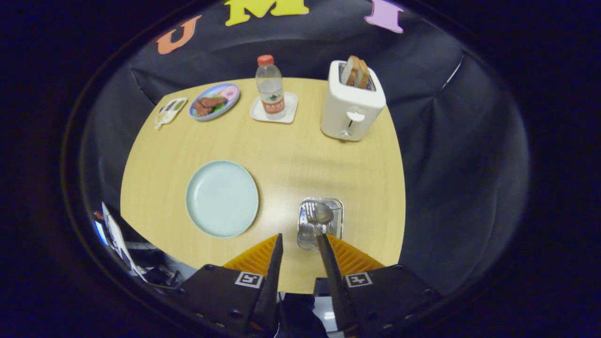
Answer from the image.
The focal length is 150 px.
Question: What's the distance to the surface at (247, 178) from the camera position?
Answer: About 33.7 cm from the camera.

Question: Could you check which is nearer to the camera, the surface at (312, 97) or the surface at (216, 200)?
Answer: I'd say the surface at (216, 200).

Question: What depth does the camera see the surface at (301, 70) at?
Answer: That's 51.7 cm.

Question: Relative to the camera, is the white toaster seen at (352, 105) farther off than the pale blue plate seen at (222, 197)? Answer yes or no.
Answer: No.

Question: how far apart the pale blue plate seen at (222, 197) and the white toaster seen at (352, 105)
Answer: It's about 37.6 cm.

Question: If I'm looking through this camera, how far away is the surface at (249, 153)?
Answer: Estimated at 38.0 cm.

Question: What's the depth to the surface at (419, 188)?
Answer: 64.9 cm.

